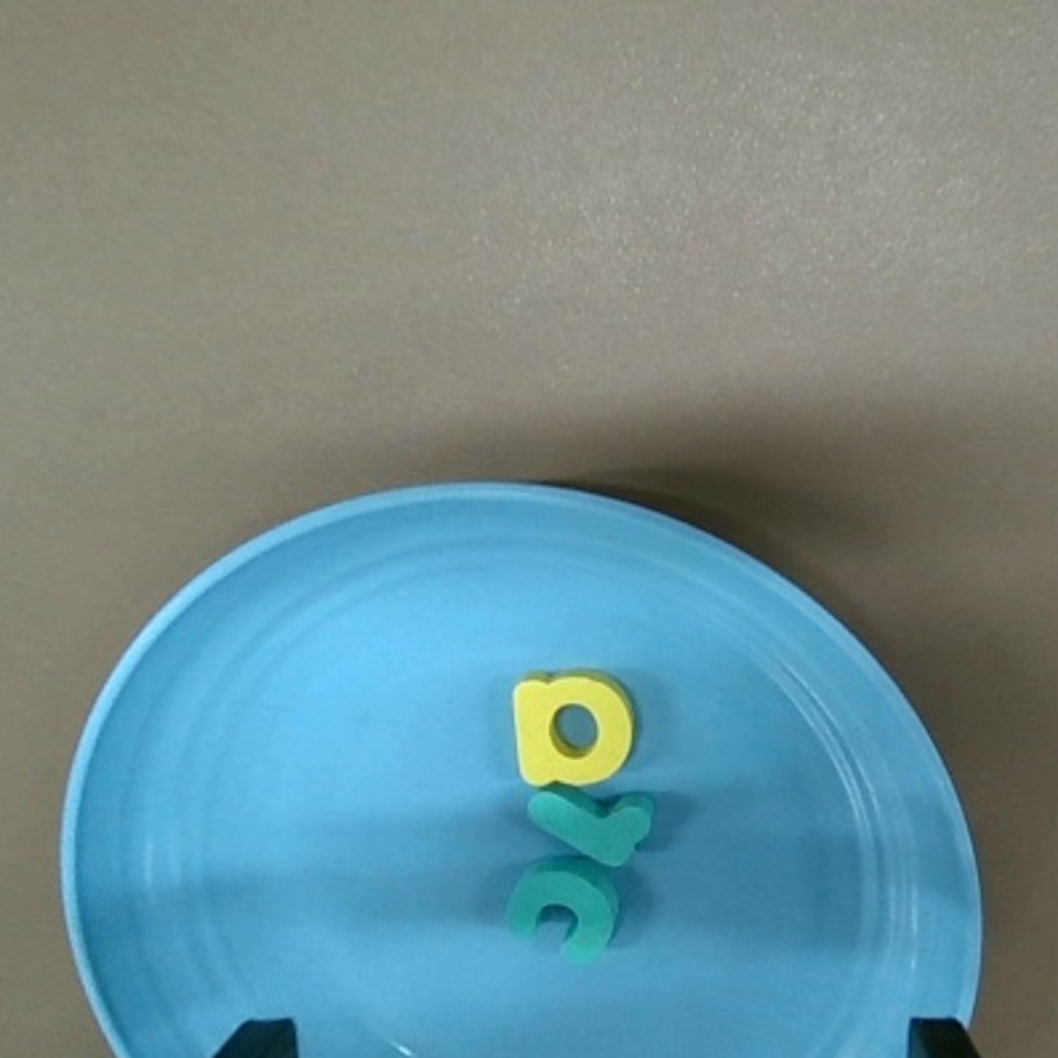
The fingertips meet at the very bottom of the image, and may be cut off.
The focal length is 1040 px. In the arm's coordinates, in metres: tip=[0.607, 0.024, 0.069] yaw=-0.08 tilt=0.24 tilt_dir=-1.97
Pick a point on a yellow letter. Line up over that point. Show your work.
Yellow letter: at (547, 758)
Where the gripper would land: (647, 842)
Error right in the picture ≈ -0.021 m
Error up in the picture ≈ 0.020 m
Picture right, in the arm's axes = (cos(yaw), sin(yaw)) = (cos(-0.08), sin(-0.08)) = (0.997, -0.080)
Picture up, in the arm's axes = (-sin(yaw), cos(yaw)) = (0.080, 0.997)
Move = error right × picture right + error up × picture up = -0.021 × (0.997, -0.080) + 0.020 × (0.080, 0.997) = (-0.019, 0.022) m
Goal = tip + move = (0.607, 0.024) + (-0.019, 0.022) = (0.588, 0.046) m
Length of the move = √((-0.019)² + 0.022²) = 0.029 m
Already lined up (within 0.02 m)? 0.029 ≥ 0.02, so no
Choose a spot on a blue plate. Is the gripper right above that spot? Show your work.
Blue plate: at (299, 838)
Where the gripper would land: (647, 842)
Error right in the picture ≈ -0.081 m
Error up in the picture ≈ -0.003 m
Picture right, in the arm's axes = (cos(yaw), sin(yaw)) = (cos(-0.08), sin(-0.08)) = (0.997, -0.080)
Picture up, in the arm's axes = (-sin(yaw), cos(yaw)) = (0.080, 0.997)
Move = error right × picture right + error up × picture up = -0.081 × (0.997, -0.080) + (-0.003) × (0.080, 0.997) = (-0.081, 0.003) m
Goal = tip + move = (0.607, 0.024) + (-0.081, 0.003) = (0.526, 0.027) m
Length of the move = √((-0.081)² + 0.003²) = 0.081 m
Lined up (within 0.02 m)? 0.081 ≥ 0.02, so no
